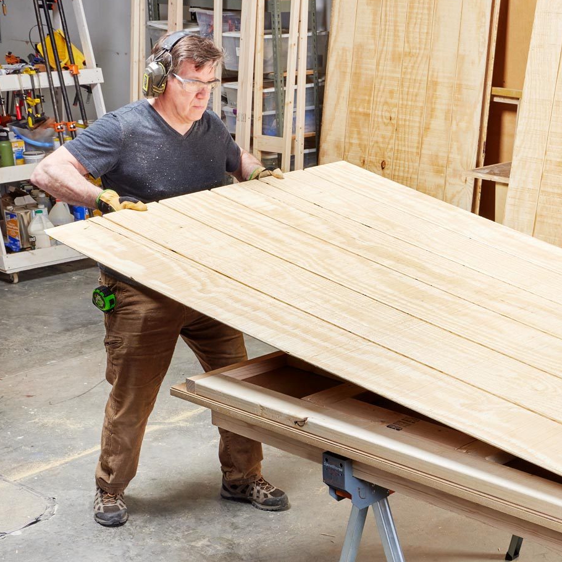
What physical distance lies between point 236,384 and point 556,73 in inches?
103

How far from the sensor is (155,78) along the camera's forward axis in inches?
119

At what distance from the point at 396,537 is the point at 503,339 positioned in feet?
1.88

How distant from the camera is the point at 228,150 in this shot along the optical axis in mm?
3380

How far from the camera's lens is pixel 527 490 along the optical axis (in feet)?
6.05

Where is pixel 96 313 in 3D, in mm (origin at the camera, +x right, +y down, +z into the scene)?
(-1142, 201, 5685)

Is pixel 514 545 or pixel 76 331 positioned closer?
pixel 514 545

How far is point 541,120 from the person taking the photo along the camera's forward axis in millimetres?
4281

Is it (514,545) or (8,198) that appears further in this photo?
(8,198)

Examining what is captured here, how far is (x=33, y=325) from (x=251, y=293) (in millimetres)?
3366

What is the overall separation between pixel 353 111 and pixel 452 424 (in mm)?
3471

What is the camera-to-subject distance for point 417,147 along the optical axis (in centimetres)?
493

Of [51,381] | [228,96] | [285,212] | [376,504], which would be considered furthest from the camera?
[228,96]

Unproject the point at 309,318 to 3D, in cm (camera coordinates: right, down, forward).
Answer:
(7, 9, 231)

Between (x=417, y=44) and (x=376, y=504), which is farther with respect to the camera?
(x=417, y=44)

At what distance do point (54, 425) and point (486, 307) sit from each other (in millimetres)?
2384

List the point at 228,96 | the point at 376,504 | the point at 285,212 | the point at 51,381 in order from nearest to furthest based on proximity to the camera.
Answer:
the point at 376,504
the point at 285,212
the point at 51,381
the point at 228,96

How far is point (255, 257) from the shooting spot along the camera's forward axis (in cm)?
260

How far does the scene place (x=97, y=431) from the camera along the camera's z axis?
13.5ft

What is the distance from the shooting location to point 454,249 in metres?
2.90

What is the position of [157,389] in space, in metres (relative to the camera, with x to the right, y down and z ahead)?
(-0.45, 0.39, 3.31)

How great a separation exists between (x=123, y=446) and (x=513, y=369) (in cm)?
167

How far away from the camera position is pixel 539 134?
430cm
